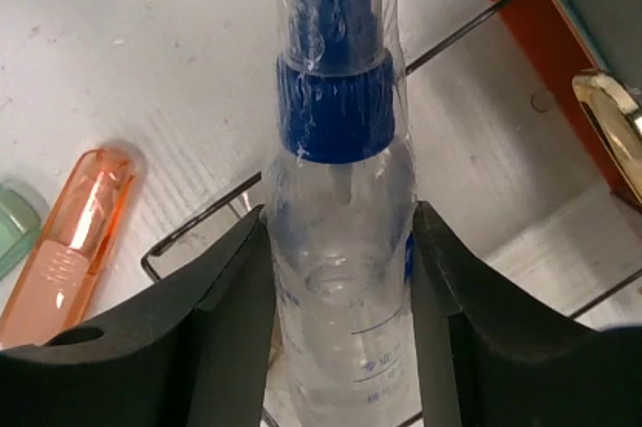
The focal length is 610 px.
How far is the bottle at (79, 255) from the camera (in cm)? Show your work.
Actual size: about 2.4 cm
Endpoints: (40, 236), (103, 267)
Size in pixels = sqrt((103 - 40)^2 + (267 - 236)^2) = 70 px
Depth = focal length * actual size / size in pixels = 610 * 2.4 / 70 = 20.9 cm
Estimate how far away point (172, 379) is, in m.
0.07
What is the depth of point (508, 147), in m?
0.21
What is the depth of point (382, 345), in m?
0.14
